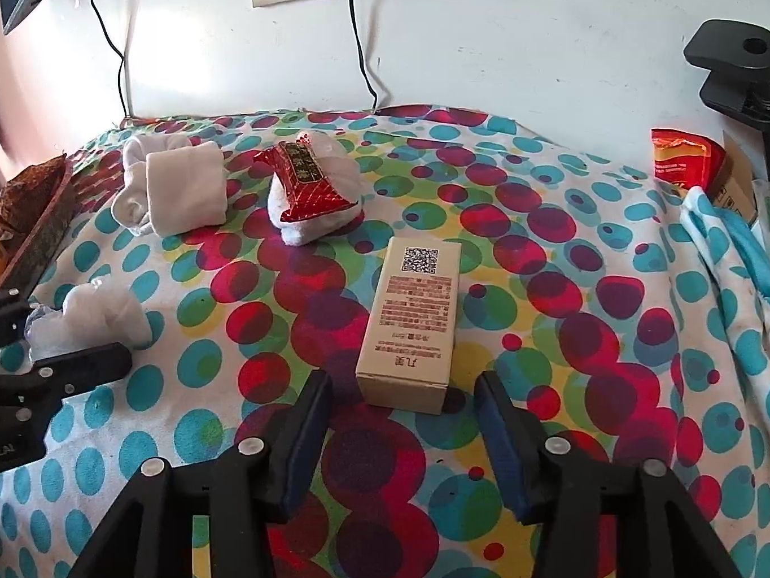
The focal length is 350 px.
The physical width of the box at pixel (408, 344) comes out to 3 cm.
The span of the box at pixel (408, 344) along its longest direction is 7 cm.
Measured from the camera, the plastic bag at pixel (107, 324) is 12 cm away.
